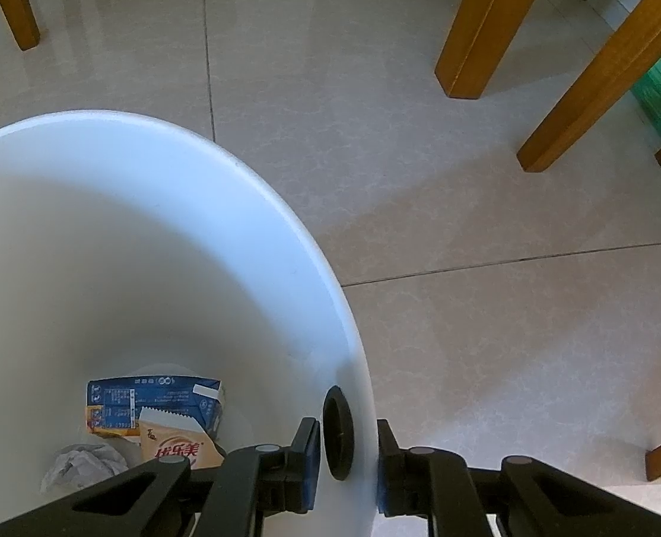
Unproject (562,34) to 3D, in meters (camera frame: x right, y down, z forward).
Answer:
(0.612, -0.679, 0.781)

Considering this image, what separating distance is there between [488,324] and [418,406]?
12.9 cm

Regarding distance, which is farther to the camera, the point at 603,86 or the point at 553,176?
the point at 553,176

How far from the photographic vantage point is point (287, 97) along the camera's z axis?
0.52 metres

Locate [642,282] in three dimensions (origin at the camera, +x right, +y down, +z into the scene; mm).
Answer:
(499, 2, 473)

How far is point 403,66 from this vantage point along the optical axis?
0.58 meters

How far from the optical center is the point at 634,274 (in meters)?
0.48

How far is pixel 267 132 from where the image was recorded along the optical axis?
19.21 inches

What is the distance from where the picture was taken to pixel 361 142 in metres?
0.50

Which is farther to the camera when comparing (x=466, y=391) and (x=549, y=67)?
(x=549, y=67)

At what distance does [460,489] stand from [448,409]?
33.0cm

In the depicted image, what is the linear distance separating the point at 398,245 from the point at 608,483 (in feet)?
1.35

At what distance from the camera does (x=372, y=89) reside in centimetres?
54.6

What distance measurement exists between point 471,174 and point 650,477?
50.4 cm

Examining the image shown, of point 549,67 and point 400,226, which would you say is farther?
point 549,67

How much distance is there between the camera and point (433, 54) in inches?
24.07

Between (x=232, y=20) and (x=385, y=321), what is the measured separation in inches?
22.85

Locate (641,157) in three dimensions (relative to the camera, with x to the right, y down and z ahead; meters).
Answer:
(0.664, -0.274, 0.616)

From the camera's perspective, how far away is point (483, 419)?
365 millimetres

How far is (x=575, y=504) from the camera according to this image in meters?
0.06

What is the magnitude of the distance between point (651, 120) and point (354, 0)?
2.504 feet
